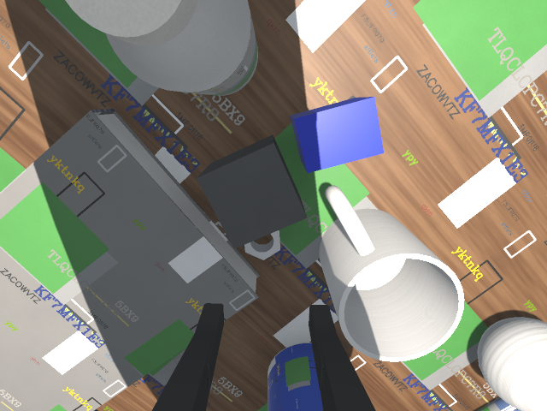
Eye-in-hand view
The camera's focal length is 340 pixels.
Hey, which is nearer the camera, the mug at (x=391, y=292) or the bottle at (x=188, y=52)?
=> bottle
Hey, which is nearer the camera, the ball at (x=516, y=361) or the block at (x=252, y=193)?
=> block
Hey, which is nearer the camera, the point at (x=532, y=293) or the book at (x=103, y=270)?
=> book at (x=103, y=270)
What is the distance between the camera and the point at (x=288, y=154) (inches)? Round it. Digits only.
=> 9
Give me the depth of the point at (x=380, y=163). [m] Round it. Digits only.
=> 0.24
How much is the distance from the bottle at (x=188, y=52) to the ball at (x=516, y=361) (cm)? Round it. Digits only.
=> 28
